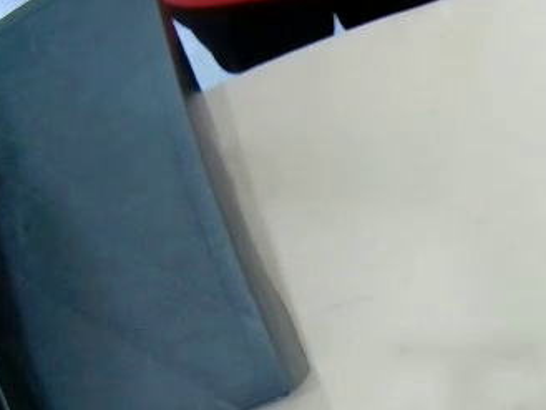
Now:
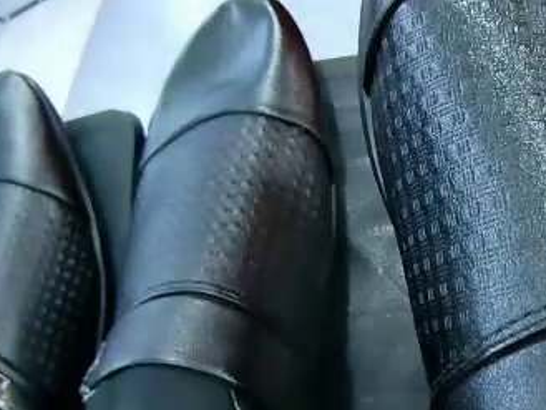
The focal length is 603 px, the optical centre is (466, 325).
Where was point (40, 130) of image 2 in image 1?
out of view
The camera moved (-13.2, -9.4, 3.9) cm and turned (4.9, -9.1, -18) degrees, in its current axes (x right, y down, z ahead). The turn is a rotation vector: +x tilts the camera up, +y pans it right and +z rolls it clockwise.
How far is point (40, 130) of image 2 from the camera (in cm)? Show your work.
In image 1: out of view, so can't triangulate
Estimated depth ≈ 21.4 cm
